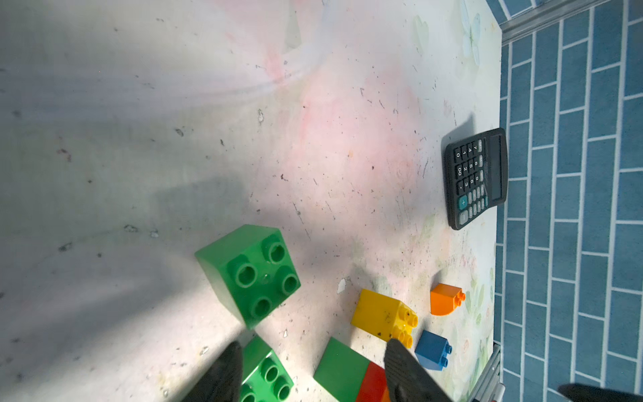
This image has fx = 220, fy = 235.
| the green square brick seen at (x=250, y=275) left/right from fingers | left by 2.7 cm |
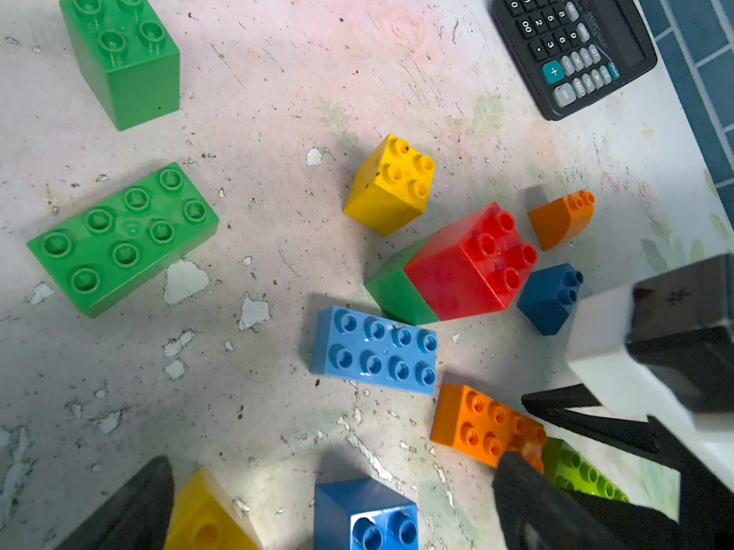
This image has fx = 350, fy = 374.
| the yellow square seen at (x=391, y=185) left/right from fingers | right by 2.9 cm |
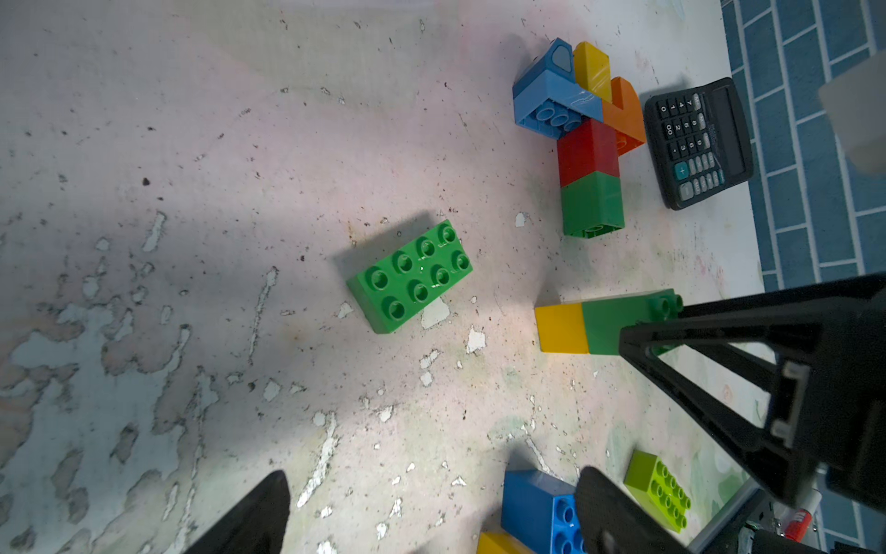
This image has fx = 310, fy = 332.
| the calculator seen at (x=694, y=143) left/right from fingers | right by 29.9 cm |
